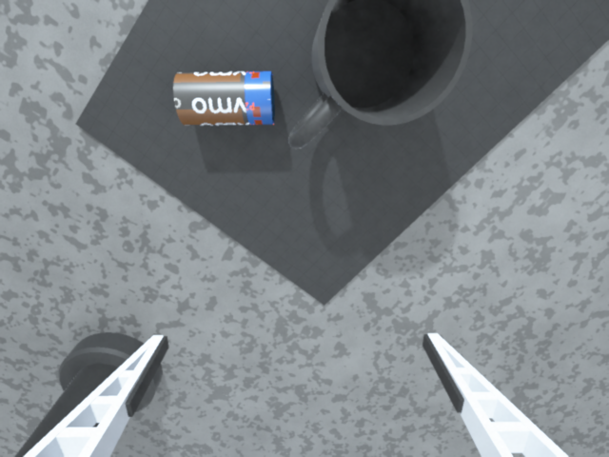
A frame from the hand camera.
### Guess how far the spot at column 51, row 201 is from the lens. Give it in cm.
27.5 cm

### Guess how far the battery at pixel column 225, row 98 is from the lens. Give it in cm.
21.3 cm

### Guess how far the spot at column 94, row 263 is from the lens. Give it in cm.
29.8 cm

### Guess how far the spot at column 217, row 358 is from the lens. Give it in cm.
34.3 cm

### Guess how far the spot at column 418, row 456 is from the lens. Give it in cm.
40.9 cm

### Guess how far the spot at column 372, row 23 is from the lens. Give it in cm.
22.3 cm

